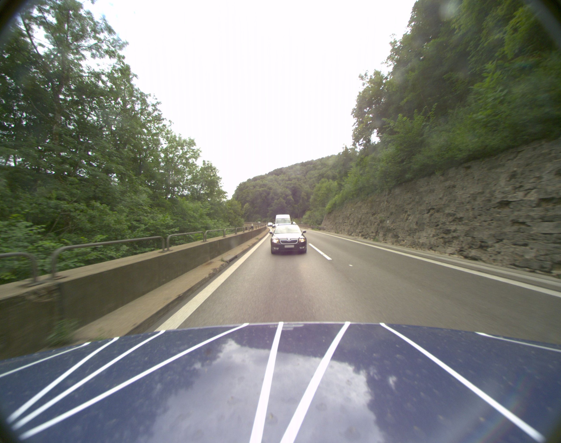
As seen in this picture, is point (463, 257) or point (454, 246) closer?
point (463, 257)

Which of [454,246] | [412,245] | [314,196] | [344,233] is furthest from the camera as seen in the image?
[314,196]

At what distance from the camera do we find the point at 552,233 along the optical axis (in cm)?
509

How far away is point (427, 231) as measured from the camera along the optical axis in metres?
9.36

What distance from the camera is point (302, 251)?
10.9 metres

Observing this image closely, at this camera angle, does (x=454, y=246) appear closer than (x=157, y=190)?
Yes

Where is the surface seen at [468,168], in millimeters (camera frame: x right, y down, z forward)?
(7914, -2338, 8322)

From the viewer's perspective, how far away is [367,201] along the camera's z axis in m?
17.8

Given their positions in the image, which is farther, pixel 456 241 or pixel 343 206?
pixel 343 206

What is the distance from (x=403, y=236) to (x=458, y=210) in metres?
3.17

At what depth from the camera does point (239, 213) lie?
43.0m

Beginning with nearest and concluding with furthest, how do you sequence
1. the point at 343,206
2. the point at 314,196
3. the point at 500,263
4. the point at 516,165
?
the point at 500,263, the point at 516,165, the point at 343,206, the point at 314,196

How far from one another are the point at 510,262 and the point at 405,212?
6.27 metres

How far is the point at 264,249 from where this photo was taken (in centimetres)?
1226

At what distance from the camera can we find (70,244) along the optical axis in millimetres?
9213

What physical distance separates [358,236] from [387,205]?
3.98 m

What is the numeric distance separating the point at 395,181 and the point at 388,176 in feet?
3.85

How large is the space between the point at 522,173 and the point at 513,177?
0.73 ft

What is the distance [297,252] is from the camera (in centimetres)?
1046

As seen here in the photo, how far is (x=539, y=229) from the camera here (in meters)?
5.33

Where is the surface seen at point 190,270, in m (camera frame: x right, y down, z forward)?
(-2.69, 1.40, 5.84)

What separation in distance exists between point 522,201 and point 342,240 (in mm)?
10029

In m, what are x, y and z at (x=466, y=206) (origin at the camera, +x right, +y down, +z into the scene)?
(7.34, -0.68, 7.80)
